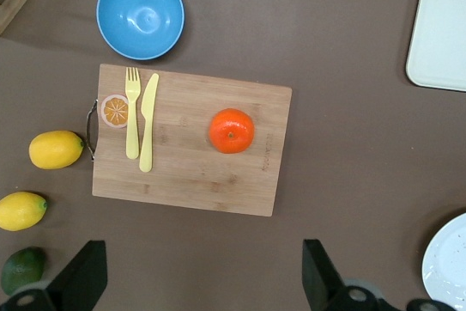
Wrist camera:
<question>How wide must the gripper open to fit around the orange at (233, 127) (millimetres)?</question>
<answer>73mm</answer>
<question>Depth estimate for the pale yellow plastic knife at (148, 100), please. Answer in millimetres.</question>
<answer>570mm</answer>
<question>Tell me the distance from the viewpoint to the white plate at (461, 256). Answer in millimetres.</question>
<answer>635mm</answer>
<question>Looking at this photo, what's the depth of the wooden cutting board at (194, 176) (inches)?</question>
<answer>23.5in</answer>
